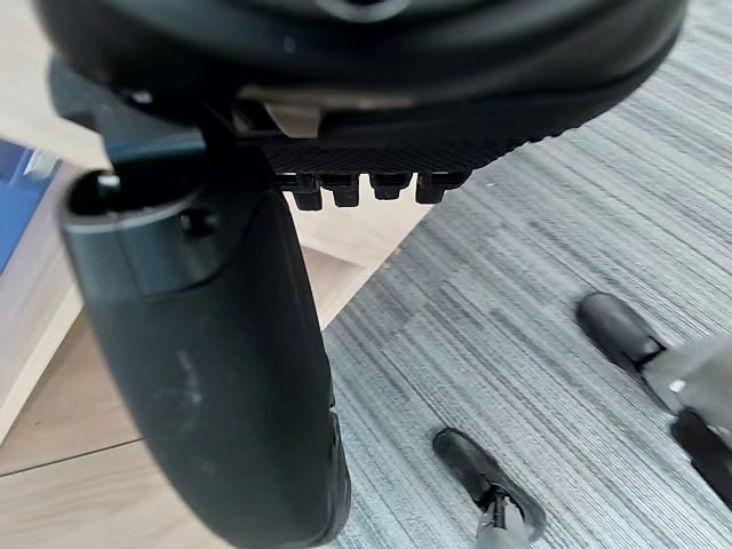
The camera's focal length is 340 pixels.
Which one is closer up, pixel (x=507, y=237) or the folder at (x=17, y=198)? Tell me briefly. Between pixel (x=507, y=237) and the folder at (x=17, y=198), the lens is nearest to the folder at (x=17, y=198).
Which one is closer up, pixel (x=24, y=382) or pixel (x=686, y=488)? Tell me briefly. Between pixel (x=24, y=382) and pixel (x=686, y=488), the lens is nearest to pixel (x=24, y=382).
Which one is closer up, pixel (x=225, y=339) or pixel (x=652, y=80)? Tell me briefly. Between pixel (x=225, y=339) and pixel (x=652, y=80), the lens is nearest to pixel (x=225, y=339).
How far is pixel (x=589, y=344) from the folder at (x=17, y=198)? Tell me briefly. The actual distance between pixel (x=589, y=344) and the folder at (x=17, y=198) is close to 28.9 inches.
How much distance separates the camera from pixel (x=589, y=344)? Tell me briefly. In camera coordinates, pixel (x=589, y=344) has a depth of 21.0 inches.
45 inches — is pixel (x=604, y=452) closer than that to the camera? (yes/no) Yes.
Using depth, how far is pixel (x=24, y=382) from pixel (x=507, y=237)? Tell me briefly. The distance separating pixel (x=24, y=382) and pixel (x=507, y=237) is roughly 26.5 inches.
